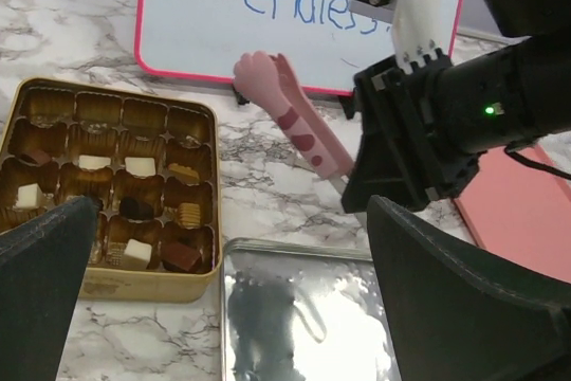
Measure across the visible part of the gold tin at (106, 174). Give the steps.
True size ≈ 18.8 cm
Edges: (86, 298), (120, 91)
Apparent size = √((120 - 86)² + (298 - 91)²) = 210 px
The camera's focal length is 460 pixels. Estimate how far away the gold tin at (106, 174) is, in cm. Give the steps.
Depth = focal length × true size / apparent size = 460 × 18.8 / 210 = 41.2 cm
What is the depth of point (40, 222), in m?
0.116
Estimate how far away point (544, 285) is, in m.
0.078
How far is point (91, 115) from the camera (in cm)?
43.5
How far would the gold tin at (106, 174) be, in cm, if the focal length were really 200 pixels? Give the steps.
Depth = focal length × true size / apparent size = 200 × 18.8 / 210 = 17.9 cm
